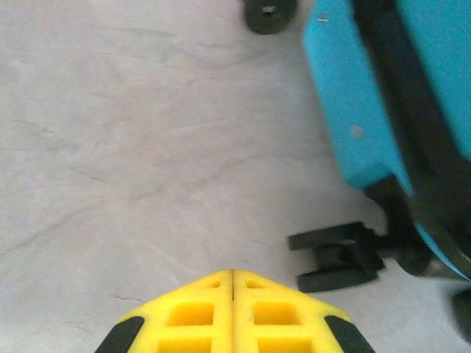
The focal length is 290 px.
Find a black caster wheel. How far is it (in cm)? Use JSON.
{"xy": [266, 16], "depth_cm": 29.2}
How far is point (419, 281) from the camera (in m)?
0.23
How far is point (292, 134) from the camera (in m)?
0.27
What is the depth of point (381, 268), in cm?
18.3
